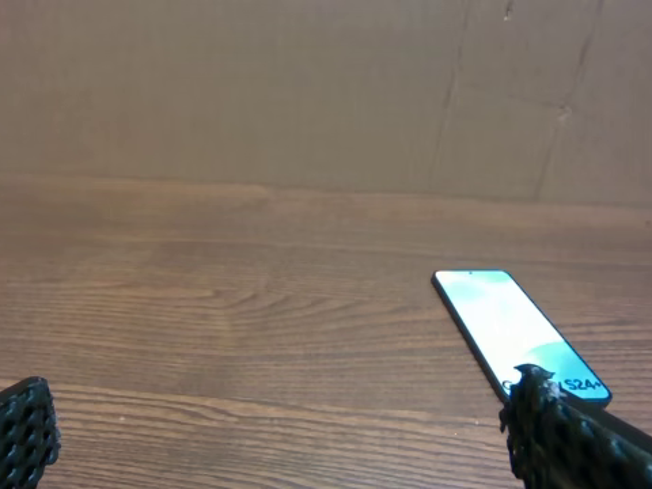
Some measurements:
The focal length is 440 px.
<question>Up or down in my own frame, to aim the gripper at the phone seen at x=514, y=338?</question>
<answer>Down.</answer>
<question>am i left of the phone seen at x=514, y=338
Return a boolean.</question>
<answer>True</answer>
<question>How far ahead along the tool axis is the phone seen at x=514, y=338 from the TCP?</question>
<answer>20.5 cm forward.</answer>
